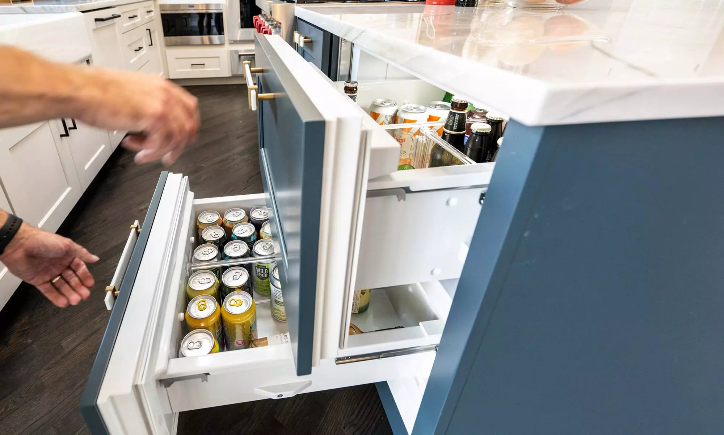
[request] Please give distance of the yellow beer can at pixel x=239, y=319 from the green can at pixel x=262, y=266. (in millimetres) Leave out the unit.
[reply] 182
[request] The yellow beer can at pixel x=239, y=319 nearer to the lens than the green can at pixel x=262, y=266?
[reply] yes
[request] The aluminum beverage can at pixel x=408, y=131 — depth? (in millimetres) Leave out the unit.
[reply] 923
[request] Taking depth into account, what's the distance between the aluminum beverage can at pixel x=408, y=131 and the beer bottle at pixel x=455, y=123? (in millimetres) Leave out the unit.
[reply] 111
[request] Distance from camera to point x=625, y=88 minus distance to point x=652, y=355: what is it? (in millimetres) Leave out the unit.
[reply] -199
